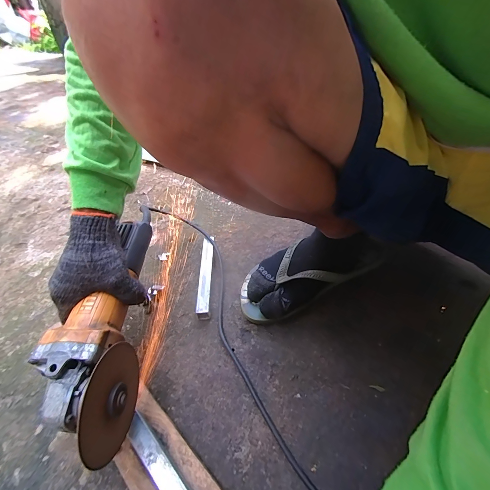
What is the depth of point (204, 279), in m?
0.44
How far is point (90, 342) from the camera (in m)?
0.28
